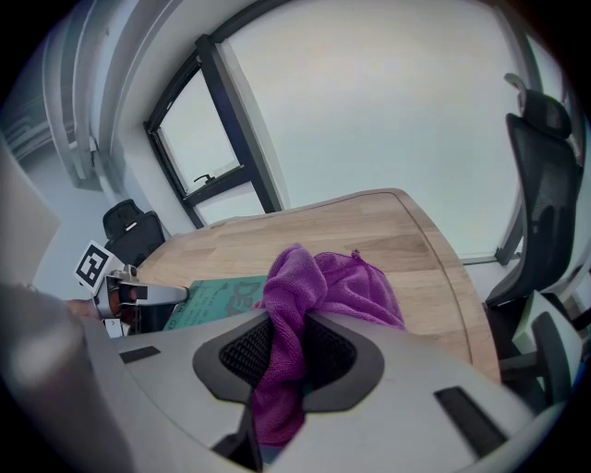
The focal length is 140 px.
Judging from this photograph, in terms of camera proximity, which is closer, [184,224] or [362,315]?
[362,315]

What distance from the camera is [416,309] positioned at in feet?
0.349

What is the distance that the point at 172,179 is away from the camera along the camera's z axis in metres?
0.974

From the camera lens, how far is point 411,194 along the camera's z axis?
0.577 meters

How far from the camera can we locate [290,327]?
0.082m

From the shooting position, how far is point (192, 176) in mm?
969

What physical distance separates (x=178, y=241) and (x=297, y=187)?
0.753 m

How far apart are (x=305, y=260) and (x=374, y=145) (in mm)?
714

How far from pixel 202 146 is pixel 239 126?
44.9 centimetres

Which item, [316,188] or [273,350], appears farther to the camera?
[316,188]

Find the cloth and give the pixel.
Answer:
(337, 282)

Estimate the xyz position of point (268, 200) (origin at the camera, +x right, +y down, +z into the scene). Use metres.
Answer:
(-0.151, -0.235, 0.787)

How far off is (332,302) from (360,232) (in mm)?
170

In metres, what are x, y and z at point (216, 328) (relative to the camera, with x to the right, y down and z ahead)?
(-0.042, 0.047, 0.062)

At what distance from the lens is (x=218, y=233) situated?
49.1 cm

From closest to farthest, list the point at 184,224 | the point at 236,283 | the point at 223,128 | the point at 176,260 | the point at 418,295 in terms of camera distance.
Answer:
1. the point at 418,295
2. the point at 236,283
3. the point at 176,260
4. the point at 223,128
5. the point at 184,224

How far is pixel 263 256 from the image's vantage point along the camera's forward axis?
271 millimetres

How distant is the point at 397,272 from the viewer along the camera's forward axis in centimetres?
14.7
